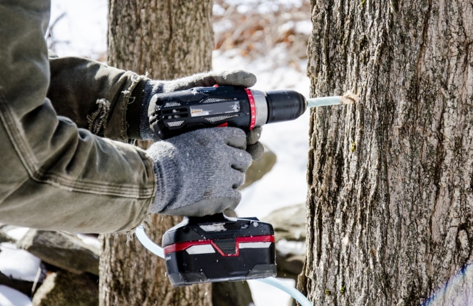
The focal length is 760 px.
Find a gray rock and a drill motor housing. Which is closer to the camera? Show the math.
Gray rock: at (61, 250), depth ≈ 208.0 cm
Drill motor housing: at (221, 109), depth ≈ 95.4 cm
Compare the depths: 95.4 < 208.0
Closer to the camera: drill motor housing
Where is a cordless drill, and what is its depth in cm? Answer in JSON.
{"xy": [221, 231], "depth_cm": 95.2}
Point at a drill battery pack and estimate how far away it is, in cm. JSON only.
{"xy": [219, 250], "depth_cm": 94.7}
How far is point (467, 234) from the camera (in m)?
0.93
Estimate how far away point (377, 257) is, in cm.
99.1
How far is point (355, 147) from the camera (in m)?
1.01
